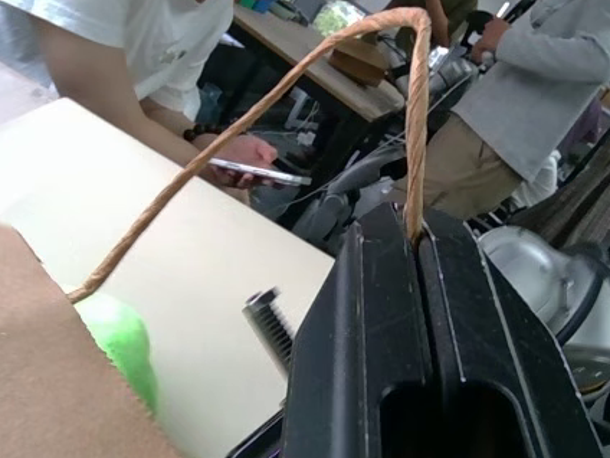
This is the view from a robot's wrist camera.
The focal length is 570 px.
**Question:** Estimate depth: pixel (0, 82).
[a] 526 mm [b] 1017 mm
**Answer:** a

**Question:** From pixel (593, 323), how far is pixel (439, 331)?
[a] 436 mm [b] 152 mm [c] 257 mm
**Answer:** c

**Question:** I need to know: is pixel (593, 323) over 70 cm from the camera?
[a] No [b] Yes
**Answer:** a

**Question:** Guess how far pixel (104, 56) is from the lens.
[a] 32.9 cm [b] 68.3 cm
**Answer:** b

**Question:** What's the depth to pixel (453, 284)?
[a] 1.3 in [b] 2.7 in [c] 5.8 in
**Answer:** b

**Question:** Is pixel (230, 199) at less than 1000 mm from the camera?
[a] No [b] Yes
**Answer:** b

